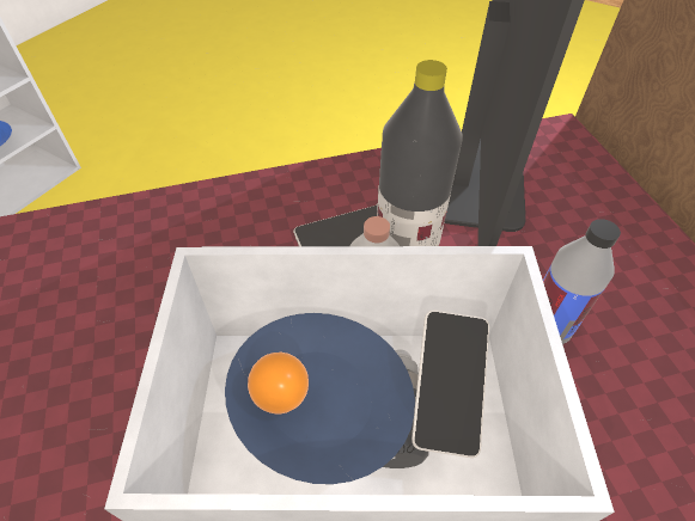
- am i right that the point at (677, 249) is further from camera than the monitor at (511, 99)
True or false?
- true
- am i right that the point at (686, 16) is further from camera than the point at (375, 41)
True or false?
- false
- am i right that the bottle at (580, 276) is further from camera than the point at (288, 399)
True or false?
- true
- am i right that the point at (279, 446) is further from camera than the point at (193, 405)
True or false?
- false
